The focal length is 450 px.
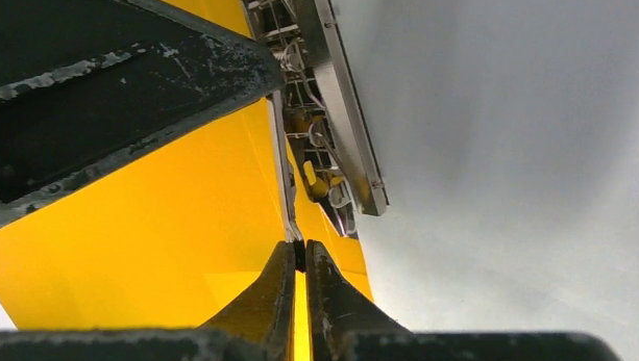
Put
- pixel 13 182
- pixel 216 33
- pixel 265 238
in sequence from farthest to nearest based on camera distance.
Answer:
pixel 265 238
pixel 216 33
pixel 13 182

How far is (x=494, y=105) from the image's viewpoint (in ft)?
0.363

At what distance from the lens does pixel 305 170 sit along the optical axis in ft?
0.513

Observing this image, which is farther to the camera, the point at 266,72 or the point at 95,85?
the point at 266,72

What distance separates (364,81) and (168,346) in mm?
109

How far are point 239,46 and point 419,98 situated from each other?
53 mm

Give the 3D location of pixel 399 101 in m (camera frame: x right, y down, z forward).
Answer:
(0.022, -0.022, 0.127)

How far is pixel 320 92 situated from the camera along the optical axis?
13.8cm

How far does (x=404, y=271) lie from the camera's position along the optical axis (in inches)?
6.13

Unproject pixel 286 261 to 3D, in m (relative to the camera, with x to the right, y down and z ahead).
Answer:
(-0.009, 0.022, 0.120)

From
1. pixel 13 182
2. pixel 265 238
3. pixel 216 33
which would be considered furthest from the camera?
pixel 265 238

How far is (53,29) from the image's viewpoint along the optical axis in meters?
0.101

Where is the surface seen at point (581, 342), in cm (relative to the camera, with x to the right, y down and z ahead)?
(2.0, 1.3, 3.4)

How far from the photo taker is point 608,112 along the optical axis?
0.096 meters

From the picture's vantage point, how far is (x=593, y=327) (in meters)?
0.120

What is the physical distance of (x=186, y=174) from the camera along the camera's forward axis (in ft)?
0.626

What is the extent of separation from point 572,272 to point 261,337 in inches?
3.47

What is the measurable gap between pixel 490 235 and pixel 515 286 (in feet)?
0.057

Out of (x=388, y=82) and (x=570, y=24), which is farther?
(x=388, y=82)

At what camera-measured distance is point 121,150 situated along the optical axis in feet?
0.357

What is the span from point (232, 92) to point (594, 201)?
0.315ft

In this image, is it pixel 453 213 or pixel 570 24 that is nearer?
pixel 570 24

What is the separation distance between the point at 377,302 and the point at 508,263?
0.060 metres
